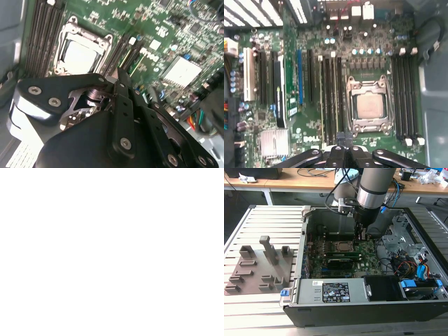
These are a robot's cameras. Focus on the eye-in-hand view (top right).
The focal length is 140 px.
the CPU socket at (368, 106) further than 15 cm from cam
Yep
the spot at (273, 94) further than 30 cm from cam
Nope
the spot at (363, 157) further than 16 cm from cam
Nope
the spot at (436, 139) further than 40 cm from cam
Nope
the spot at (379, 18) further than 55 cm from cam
Nope
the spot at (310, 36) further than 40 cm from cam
Nope
